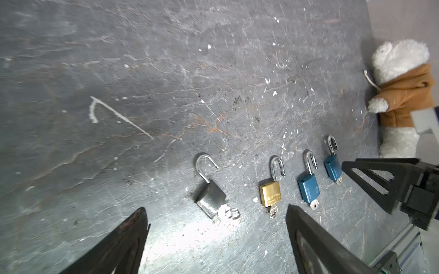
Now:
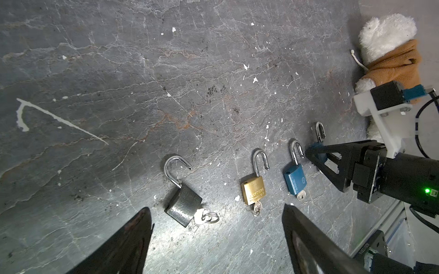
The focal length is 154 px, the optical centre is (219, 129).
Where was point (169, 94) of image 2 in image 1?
[202, 101]
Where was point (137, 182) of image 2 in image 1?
[173, 174]
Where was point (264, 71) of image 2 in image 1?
[283, 86]
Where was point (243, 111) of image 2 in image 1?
[263, 121]
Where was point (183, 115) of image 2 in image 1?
[213, 119]
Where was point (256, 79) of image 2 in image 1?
[275, 93]
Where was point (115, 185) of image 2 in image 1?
[156, 174]
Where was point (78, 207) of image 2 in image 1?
[127, 190]
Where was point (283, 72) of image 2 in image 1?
[300, 87]
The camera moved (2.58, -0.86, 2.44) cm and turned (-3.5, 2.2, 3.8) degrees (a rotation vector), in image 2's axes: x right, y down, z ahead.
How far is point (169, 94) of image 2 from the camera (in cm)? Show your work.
Match in image 1: (202, 101)
Lens distortion: small
Without the rotation = (202, 101) rotated by (3.5, -2.2, -3.8) degrees = (194, 92)
Parallax in x = 194 - 169 = 25 px
Pixels from centre = 194 - 219 = -25 px
Depth = (focal length * move right - pixels from centre * move ahead) / parallax = (154 * 2.58 - (-25) * 2.44) / 25 = (397.32 - (-61)) / 25 = 458.32 / 25 = 18.3 cm
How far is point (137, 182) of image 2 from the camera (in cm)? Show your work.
Match in image 1: (173, 174)
Lens distortion: small
Without the rotation = (173, 174) rotated by (3.5, -2.2, -3.8) degrees = (170, 168)
Parallax in x = 170 - 137 = 33 px
Pixels from centre = 170 - 219 = -49 px
Depth = (focal length * move right - pixels from centre * move ahead) / parallax = (154 * 2.58 - (-49) * 2.44) / 33 = (397.32 - (-119.56)) / 33 = 516.88 / 33 = 15.7 cm
